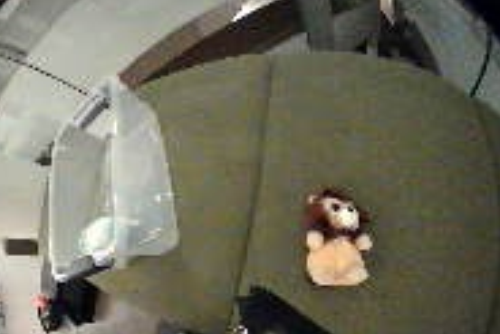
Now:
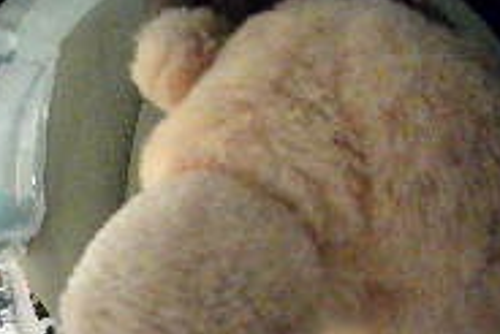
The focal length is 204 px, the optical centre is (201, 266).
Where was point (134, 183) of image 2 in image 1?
[258, 240]
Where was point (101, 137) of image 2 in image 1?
[233, 212]
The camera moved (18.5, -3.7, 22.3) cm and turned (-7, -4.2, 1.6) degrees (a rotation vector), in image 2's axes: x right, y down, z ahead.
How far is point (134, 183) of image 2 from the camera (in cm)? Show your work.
In image 1: (258, 240)
Lens distortion: too large to triangulate
Estimated depth: about 14.4 cm
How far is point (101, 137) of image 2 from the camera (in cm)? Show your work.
In image 1: (233, 212)
Lens distortion: too large to triangulate
Estimated depth: about 16.2 cm
